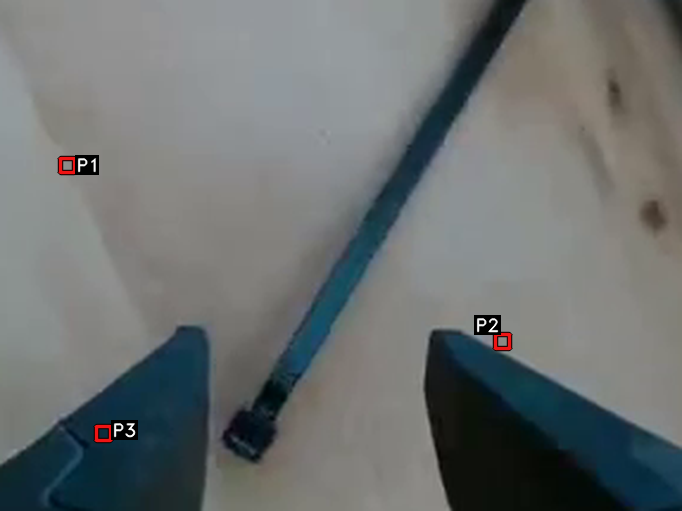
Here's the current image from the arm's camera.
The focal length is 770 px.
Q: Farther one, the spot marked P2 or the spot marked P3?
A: the spot marked P2
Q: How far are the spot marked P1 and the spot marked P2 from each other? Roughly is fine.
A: 8 centimetres
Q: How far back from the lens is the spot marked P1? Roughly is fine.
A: 13 centimetres
